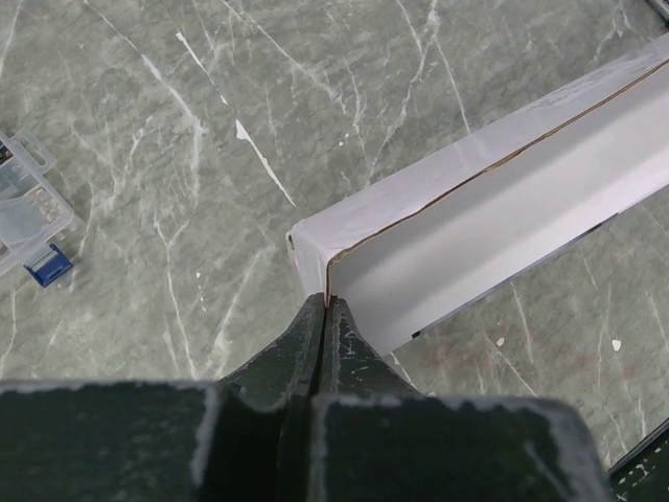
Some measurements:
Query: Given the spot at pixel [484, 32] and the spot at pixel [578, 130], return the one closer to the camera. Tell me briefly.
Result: The spot at pixel [578, 130], it seems.
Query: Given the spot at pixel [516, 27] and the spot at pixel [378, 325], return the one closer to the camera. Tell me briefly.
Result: The spot at pixel [378, 325], it seems.
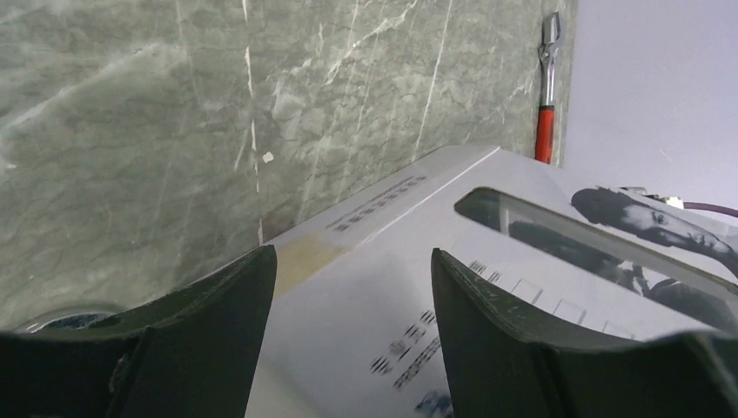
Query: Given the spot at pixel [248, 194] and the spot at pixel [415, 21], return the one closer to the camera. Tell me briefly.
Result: The spot at pixel [248, 194], it seems.
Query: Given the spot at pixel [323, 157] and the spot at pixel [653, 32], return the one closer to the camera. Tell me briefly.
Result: The spot at pixel [323, 157], it seems.
